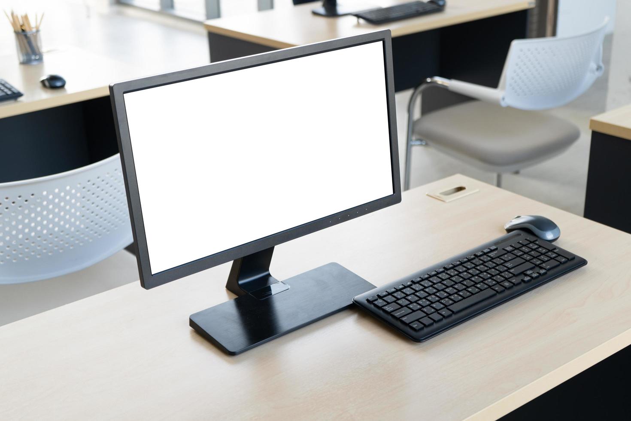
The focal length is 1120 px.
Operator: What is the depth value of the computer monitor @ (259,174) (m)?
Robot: 1.765
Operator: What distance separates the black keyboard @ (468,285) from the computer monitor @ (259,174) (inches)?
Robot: 15.5
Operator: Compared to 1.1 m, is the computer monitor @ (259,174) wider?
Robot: no
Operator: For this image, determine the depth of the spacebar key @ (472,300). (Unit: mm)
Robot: 1802
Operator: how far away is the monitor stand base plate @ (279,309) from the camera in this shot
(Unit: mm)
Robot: 1821
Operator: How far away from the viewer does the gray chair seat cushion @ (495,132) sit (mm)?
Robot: 3375
